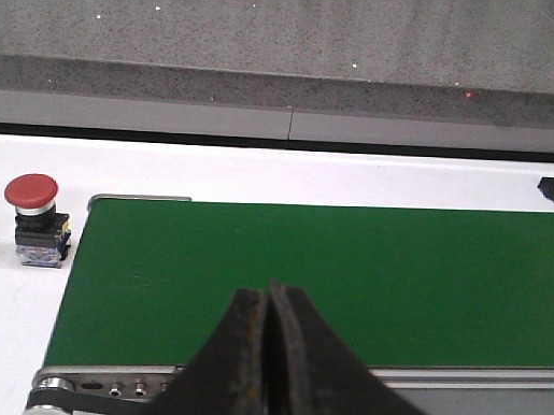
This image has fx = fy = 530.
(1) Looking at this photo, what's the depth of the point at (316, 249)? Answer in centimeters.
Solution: 39.6 centimeters
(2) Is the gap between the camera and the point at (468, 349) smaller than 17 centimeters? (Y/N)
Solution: N
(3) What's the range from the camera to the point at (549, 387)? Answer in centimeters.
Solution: 34.9 centimeters
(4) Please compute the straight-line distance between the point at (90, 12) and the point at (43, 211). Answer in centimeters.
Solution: 30.3 centimeters
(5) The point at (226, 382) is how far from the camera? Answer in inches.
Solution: 3.0 inches
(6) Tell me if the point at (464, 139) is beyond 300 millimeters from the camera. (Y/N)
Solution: Y
